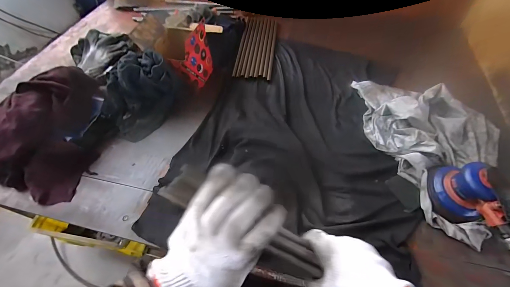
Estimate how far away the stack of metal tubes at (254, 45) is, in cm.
81.1
